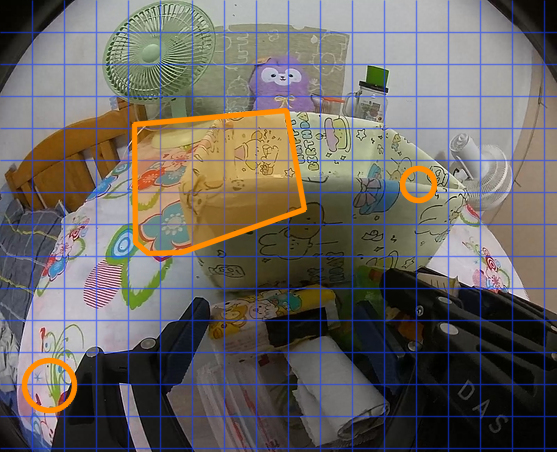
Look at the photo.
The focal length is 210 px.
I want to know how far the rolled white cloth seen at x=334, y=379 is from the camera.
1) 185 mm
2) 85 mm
2
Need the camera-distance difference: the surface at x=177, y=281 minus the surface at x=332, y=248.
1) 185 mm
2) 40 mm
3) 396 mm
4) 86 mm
2
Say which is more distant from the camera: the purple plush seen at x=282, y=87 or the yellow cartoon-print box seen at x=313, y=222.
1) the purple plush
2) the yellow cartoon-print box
1
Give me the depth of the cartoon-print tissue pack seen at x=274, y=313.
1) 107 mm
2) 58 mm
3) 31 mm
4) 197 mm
1
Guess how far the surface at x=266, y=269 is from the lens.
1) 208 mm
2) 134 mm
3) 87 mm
2
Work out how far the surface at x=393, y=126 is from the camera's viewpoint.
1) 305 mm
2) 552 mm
2
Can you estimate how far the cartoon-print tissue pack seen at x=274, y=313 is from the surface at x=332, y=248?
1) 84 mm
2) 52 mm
2
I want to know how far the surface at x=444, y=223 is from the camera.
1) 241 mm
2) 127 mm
2
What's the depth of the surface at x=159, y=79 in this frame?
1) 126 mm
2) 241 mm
2
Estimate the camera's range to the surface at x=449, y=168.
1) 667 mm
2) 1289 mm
1
